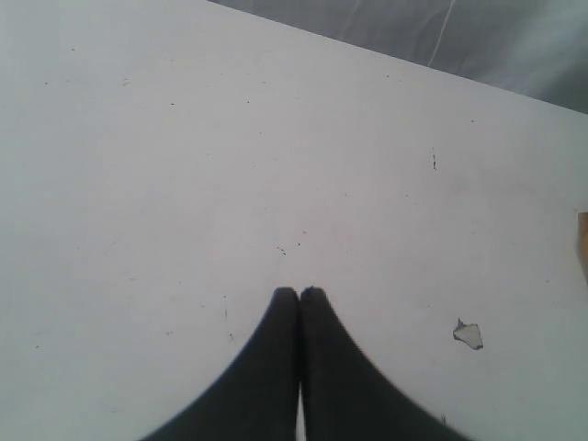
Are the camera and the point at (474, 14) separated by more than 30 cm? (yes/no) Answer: Yes
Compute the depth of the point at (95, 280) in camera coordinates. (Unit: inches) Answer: 10.5 in
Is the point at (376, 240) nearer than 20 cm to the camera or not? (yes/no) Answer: No
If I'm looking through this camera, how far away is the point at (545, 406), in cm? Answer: 27.4 cm
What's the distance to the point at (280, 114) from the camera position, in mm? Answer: 460 mm
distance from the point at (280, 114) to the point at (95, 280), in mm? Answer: 257 mm
